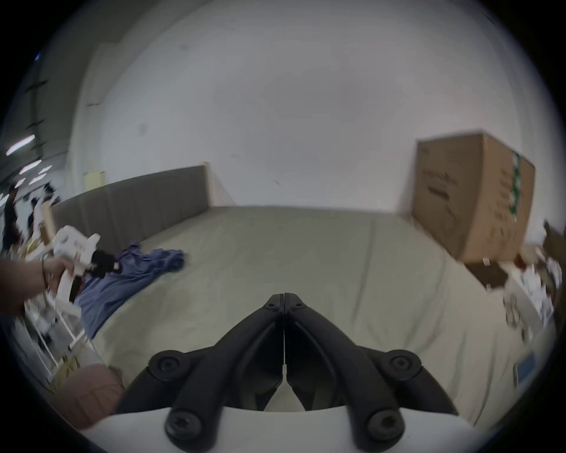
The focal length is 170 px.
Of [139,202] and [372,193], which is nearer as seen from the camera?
[139,202]

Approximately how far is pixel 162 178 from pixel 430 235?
59.23 inches

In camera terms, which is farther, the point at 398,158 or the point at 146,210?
the point at 398,158

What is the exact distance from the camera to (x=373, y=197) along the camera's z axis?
3.181 ft

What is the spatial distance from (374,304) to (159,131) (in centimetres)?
207.6

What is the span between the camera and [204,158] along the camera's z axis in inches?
47.33

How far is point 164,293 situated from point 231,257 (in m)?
0.256

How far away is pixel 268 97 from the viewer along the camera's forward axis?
90.6 cm

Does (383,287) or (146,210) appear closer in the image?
(383,287)

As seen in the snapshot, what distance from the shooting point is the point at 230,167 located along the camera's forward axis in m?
1.171

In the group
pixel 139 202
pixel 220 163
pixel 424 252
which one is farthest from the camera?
pixel 220 163

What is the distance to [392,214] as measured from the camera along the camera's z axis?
88.5 centimetres

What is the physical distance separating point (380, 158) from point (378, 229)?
0.491 m

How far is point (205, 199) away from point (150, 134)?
1139 millimetres

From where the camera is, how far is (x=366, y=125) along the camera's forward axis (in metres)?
0.817

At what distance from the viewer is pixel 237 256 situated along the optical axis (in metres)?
0.560

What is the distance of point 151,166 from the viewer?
55.06 inches

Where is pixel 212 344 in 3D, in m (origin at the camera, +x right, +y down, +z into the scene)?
(-0.137, 0.227, 0.253)

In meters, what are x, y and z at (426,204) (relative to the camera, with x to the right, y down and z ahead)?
(0.767, -0.117, 0.671)

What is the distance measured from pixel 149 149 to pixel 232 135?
1146 mm

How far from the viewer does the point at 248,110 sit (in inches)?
38.25

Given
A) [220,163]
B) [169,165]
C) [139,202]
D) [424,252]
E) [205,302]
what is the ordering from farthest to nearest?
[169,165]
[220,163]
[139,202]
[424,252]
[205,302]

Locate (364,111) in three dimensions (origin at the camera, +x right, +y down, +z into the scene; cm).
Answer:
(49.7, -70.4, 78.6)
